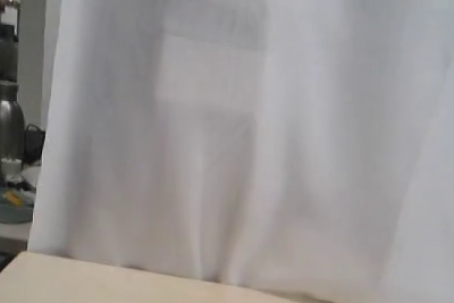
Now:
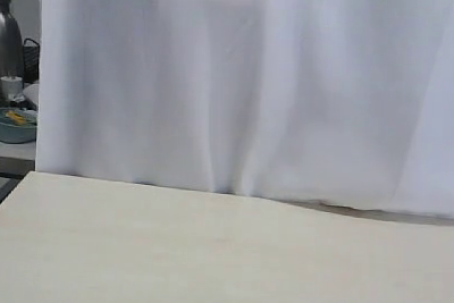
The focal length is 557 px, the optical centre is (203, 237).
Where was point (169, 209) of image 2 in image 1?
[157, 295]
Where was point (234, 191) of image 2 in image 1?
[221, 279]
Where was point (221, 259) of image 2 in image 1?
out of view
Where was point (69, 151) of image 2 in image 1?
[63, 234]
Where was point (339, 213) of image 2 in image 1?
out of view
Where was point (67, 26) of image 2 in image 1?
[71, 120]
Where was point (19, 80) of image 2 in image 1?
[19, 162]
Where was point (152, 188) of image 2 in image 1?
[141, 274]
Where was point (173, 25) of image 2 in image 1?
[170, 124]
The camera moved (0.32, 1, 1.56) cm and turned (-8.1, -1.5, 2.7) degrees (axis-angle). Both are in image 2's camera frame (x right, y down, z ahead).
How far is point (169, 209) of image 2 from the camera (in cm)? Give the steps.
Same point in image 1: (157, 295)
Lens distortion: small
Corrected for the turn = (157, 295) rotated by (8.1, 1.5, -2.7) degrees = (173, 218)
Parallax in y = 218 - 209 = 9 px, too small to triangulate
Estimated depth ≈ 63.6 cm
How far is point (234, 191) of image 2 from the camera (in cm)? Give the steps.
Same point in image 1: (221, 279)
Lens distortion: small
Corrected for the turn = (221, 279) rotated by (8.1, 1.5, -2.7) degrees = (236, 199)
Parallax in y = 199 - 191 = 8 px, too small to triangulate
Estimated depth ≈ 68.1 cm
